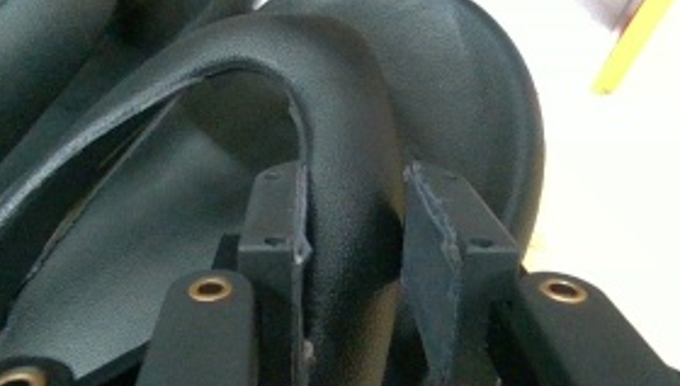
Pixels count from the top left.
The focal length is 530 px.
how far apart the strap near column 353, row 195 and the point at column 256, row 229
22 mm
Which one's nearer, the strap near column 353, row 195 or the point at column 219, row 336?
the point at column 219, row 336
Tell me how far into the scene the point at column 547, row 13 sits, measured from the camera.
201 mm
